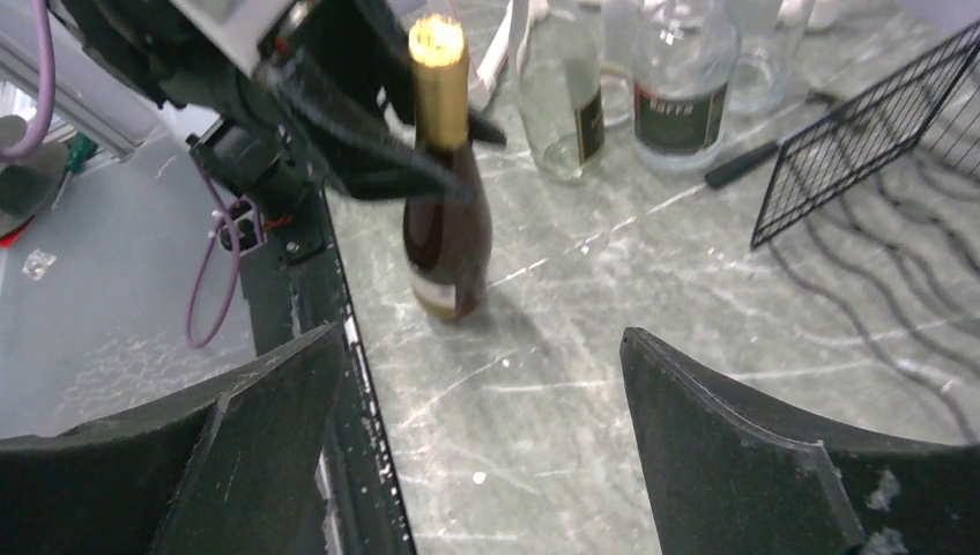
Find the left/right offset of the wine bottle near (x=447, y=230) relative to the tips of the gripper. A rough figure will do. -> About 0.03 meters left.
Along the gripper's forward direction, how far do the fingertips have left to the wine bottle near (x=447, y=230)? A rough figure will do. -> It's 0.18 meters.
